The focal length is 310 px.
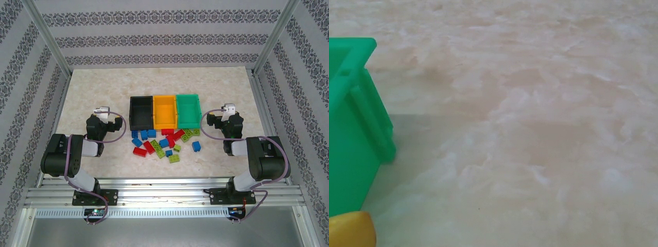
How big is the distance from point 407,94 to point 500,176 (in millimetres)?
120

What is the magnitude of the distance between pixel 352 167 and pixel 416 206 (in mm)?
45

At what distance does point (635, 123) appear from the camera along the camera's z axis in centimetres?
22.8

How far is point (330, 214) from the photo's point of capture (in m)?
0.165

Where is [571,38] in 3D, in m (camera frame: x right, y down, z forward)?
(0.083, -0.091, 0.316)

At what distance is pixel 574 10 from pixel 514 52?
0.368ft

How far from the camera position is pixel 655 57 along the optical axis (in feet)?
0.930

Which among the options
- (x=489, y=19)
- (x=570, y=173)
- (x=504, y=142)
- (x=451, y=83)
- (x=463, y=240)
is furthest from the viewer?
(x=489, y=19)

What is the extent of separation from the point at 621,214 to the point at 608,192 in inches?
0.64

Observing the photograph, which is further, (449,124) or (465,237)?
(449,124)

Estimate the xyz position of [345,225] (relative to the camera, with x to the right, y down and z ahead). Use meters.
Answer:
(-0.039, 0.027, 0.085)

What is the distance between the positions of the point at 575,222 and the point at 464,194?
0.072 metres

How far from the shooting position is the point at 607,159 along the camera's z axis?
0.209 metres

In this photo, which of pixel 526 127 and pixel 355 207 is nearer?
pixel 355 207

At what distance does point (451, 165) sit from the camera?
218mm

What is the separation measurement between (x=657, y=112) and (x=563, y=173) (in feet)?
0.326

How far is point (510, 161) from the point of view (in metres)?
0.216

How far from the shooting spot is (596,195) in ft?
0.629

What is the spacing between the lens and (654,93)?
9.81 inches

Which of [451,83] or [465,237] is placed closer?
[465,237]

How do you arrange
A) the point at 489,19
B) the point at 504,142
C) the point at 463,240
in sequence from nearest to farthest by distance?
1. the point at 463,240
2. the point at 504,142
3. the point at 489,19

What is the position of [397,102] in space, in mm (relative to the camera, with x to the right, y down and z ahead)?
(-81, -18, 268)

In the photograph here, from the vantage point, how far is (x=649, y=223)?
175mm
